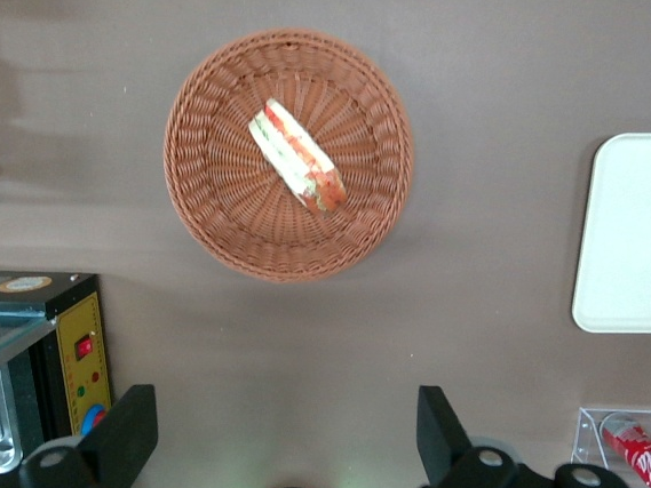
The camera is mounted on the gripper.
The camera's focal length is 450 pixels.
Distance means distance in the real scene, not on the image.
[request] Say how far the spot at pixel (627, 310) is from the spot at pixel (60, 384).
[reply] 0.746 meters
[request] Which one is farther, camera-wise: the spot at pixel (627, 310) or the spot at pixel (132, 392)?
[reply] the spot at pixel (627, 310)
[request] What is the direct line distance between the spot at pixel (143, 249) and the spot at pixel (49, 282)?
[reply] 0.124 meters
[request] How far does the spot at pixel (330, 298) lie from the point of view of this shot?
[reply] 0.618 meters
